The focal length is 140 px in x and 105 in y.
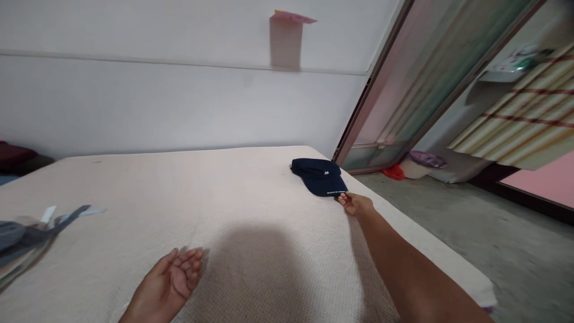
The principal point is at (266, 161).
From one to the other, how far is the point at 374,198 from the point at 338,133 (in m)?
0.65

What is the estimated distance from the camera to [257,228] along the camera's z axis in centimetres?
37.9

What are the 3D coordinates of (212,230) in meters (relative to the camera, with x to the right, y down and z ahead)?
(-0.140, 0.238, 0.370)

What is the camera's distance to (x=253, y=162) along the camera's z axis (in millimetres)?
639

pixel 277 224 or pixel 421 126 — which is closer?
pixel 277 224

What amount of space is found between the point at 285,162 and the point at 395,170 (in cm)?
133.4

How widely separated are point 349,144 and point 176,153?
3.479ft

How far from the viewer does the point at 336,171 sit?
22.26 inches

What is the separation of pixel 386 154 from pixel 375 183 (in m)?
0.35

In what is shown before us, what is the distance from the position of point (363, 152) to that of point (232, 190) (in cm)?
117.7

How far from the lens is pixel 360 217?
1.176ft

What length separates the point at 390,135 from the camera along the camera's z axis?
1091 mm

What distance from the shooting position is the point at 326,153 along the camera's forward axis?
3.524 ft

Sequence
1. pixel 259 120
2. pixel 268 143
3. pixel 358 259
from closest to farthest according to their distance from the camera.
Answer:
pixel 358 259 → pixel 259 120 → pixel 268 143

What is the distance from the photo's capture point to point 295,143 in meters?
0.95

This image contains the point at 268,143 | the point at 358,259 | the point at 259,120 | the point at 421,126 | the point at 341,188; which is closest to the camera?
the point at 358,259

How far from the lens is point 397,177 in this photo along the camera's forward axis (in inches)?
52.20

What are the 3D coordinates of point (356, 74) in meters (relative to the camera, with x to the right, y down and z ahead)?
(0.459, -0.597, 0.721)

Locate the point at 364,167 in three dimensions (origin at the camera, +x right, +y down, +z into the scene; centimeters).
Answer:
(94.2, 6.4, 136.8)

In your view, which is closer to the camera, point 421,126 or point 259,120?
point 259,120

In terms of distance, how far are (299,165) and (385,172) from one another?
128.2cm

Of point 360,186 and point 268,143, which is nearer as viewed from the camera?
point 360,186

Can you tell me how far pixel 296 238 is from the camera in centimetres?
35.9
